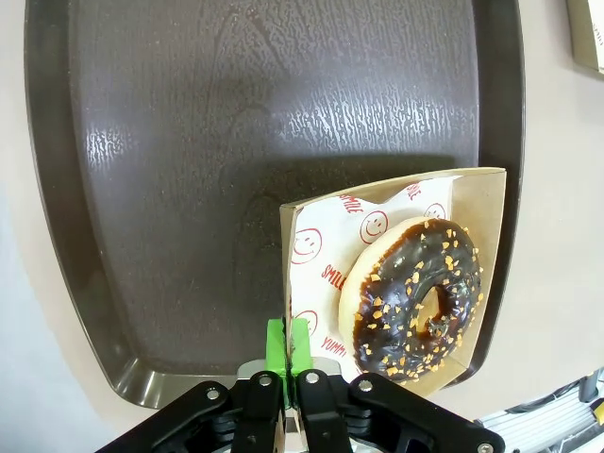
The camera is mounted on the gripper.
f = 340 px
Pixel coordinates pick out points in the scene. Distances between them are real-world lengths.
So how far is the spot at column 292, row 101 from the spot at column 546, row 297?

Around 272 millimetres.

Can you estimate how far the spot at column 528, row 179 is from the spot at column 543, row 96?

Around 64 millimetres.

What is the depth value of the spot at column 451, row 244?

Around 166 millimetres.

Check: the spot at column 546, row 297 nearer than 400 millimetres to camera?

Yes.

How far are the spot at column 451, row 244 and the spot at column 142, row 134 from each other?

Around 184 millimetres.

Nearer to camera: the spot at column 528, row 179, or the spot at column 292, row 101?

The spot at column 292, row 101.

